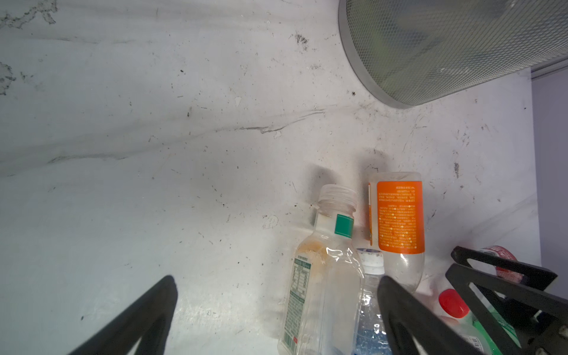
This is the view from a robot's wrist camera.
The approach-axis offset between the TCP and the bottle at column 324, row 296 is 2.0 inches.
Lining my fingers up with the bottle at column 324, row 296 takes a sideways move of 1.6 inches right.
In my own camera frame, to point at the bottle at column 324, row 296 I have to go down.
